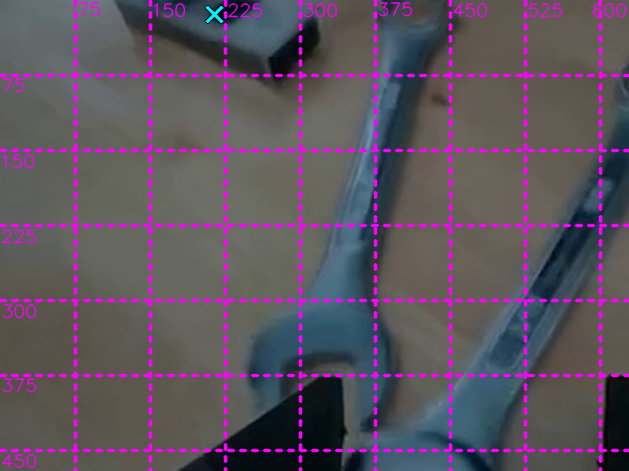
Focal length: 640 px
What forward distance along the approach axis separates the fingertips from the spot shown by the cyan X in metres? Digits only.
0.110
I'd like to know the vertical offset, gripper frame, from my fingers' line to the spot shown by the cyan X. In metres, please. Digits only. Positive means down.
-0.065
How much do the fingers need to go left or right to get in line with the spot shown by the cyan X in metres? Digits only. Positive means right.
-0.069
